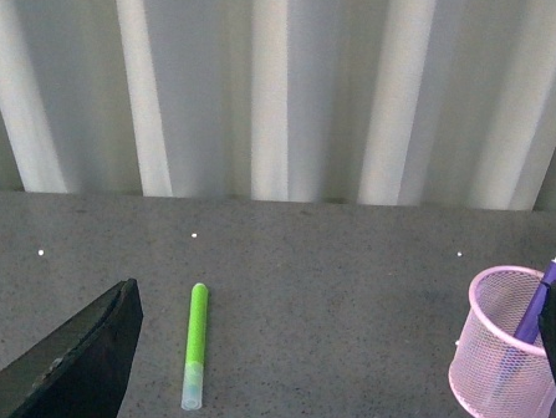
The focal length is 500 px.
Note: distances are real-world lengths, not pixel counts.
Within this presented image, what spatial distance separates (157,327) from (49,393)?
41.6 cm

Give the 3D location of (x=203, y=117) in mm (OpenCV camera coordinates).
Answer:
(-93, -115, 624)

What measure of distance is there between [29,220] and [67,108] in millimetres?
145

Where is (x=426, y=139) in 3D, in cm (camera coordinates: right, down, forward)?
(18.6, -8.7, 61.9)

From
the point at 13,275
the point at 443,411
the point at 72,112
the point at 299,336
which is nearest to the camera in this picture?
the point at 443,411

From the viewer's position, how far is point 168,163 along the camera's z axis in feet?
2.04

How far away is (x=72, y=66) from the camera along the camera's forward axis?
59.7 cm

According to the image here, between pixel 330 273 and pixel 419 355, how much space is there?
0.13 metres

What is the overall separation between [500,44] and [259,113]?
0.30 metres

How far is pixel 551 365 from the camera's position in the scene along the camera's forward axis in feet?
0.32

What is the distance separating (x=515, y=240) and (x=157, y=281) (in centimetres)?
43.1

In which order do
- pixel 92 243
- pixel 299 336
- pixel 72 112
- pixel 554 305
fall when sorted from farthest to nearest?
pixel 72 112, pixel 92 243, pixel 299 336, pixel 554 305

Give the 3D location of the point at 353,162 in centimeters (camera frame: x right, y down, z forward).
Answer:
(10.2, -6.3, 66.7)

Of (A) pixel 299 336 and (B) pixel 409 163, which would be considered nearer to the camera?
(A) pixel 299 336

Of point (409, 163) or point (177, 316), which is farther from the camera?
point (409, 163)

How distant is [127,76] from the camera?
56.9 centimetres

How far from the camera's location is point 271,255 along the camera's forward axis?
56.5 cm

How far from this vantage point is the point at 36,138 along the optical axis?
60.9cm

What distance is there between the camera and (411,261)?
0.56m

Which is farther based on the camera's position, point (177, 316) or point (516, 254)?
point (516, 254)

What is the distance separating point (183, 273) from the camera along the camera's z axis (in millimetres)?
535

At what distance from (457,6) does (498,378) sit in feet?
1.26

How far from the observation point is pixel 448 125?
24.87 inches
